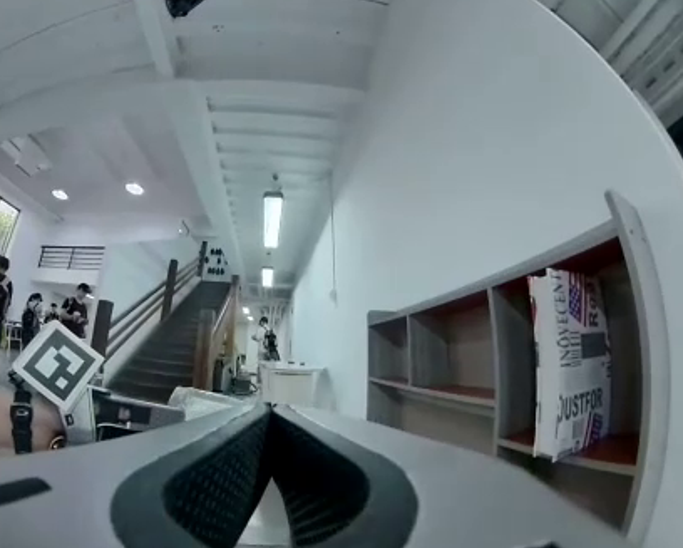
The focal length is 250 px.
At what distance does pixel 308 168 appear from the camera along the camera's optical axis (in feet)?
8.182

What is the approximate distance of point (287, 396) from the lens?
173.1 cm

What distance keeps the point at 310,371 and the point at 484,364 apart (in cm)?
140.4

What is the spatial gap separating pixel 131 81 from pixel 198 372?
2887mm

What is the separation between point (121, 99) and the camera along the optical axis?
1.135 m

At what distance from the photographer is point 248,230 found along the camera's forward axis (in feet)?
11.974

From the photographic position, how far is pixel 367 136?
1550mm

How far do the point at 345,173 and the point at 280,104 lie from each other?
2.462 feet

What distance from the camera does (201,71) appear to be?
1207 mm

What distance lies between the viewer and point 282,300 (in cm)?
469.3

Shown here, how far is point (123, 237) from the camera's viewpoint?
3.634 m

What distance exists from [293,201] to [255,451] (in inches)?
124.29

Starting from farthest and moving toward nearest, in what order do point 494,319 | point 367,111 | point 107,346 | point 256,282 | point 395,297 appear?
point 256,282 > point 107,346 > point 367,111 > point 395,297 > point 494,319

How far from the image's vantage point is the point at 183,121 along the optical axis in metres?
1.476

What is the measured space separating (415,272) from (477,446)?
0.631m

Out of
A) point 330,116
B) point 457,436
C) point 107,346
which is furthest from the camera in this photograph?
point 107,346

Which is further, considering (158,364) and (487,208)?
(158,364)

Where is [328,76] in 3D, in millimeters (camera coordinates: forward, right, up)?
(1443, -16, 1290)

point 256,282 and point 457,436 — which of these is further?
point 256,282

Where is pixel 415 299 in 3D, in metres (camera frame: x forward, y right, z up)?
(0.999, 0.291, -0.095)

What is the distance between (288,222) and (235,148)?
58.25 inches

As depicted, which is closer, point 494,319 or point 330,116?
point 494,319

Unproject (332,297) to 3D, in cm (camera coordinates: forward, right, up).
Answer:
(223.0, -7.7, -20.5)
